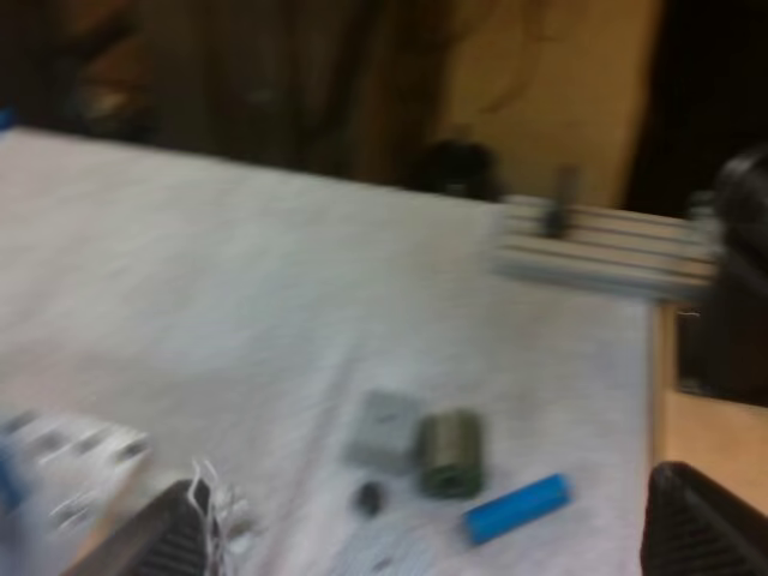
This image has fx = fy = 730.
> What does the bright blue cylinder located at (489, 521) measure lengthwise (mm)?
That's around 62 mm.
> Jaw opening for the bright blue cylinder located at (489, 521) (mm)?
16 mm or so.
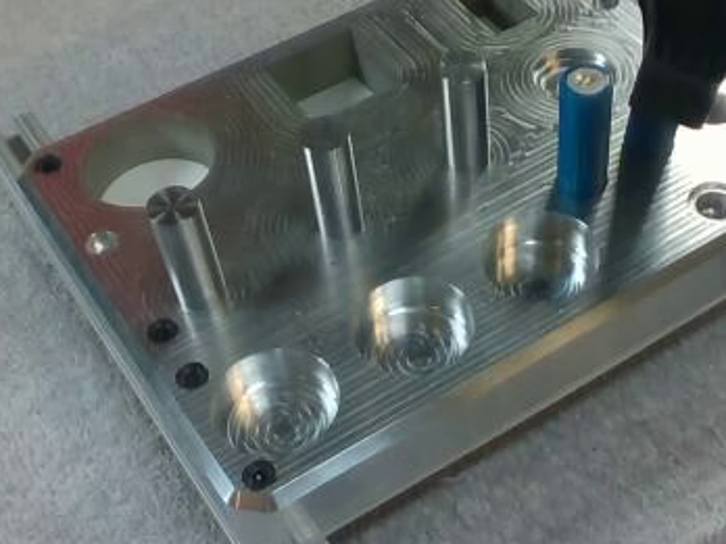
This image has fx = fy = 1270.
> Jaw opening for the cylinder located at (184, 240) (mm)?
16 mm or so.
